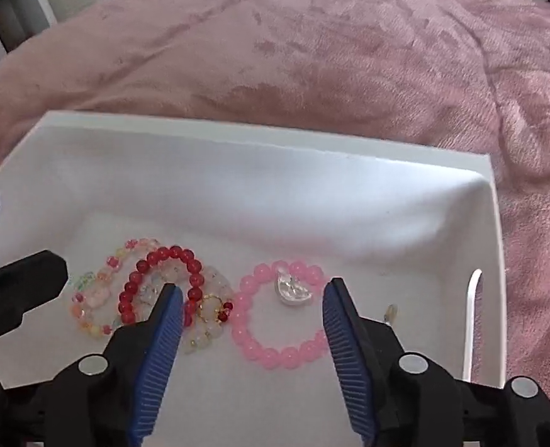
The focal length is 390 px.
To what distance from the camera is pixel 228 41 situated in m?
0.408

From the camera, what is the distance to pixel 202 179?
228mm

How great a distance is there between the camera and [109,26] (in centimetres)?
43.0

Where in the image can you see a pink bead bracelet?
[274,358]

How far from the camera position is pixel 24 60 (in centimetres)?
39.8

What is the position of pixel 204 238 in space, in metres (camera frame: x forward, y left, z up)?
(0.275, 0.051, -0.011)

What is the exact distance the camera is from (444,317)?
213 mm

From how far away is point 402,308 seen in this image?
234 mm

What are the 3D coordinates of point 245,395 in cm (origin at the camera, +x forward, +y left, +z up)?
(21.4, 1.6, -10.3)

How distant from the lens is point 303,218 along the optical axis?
0.764 feet

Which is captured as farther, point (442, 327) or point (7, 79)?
point (7, 79)

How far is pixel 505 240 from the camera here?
9.38 inches

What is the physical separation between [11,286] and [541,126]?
41.2 cm

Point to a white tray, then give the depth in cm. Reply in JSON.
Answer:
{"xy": [255, 138], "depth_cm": 19.7}

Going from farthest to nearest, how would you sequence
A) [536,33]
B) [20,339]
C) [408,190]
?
[536,33], [20,339], [408,190]

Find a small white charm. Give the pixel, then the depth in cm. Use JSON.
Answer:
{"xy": [294, 292], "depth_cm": 24.7}

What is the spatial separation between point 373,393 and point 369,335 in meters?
0.021

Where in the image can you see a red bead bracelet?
(129, 295)

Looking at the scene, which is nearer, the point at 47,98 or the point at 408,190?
the point at 408,190

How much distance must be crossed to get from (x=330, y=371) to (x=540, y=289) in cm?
14.9

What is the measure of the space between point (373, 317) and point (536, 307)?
0.111 metres
